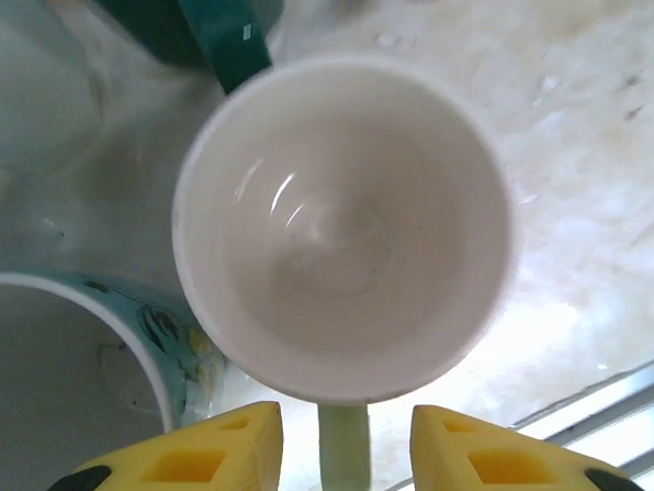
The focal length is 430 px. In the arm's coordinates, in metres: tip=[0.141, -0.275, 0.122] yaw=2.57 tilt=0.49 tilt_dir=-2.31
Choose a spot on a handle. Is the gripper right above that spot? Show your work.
Handle: at (342, 462)
Where the gripper would land: (345, 418)
Offset right in the image: about 0.000 m
Offset up in the image: about -0.015 m
Image right, in the arm's axes = (cos(yaw), sin(yaw)) = (cos(2.57), sin(2.57)) = (-0.841, 0.541)
Image up, in the arm's axes = (-sin(yaw), cos(yaw)) = (-0.541, -0.841)
Move = offset right * image right + offset up * image up = 0.000 * (-0.841, 0.541) + (-0.015) * (-0.541, -0.841) = (0.008, 0.013) m
New position = tip + move = (0.141, -0.275) + (0.008, 0.013) = (0.149, -0.262) m
Distance to move = sqrt(0.008^2 + 0.013^2) = 0.015 m
Lined up (within 0.02 m)? 0.015 < 0.02, so yes
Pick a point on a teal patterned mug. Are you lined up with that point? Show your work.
Teal patterned mug: at (166, 342)
Where the gripper would land: (345, 418)
Offset right in the image: about -0.044 m
Offset up in the image: about 0.015 m
Image right, in the arm's axes = (cos(yaw), sin(yaw)) = (cos(2.57), sin(2.57)) = (-0.841, 0.541)
Image up, in the arm's axes = (-sin(yaw), cos(yaw)) = (-0.541, -0.841)
Move = offset right * image right + offset up * image up = -0.044 * (-0.841, 0.541) + 0.015 * (-0.541, -0.841) = (0.029, -0.036) m
New position = tip + move = (0.141, -0.275) + (0.029, -0.036) = (0.170, -0.311) m
Distance to move = sqrt(0.029^2 + (-0.036)^2) = 0.046 m
Lined up (within 0.02 m)? 0.046 >= 0.02, so no
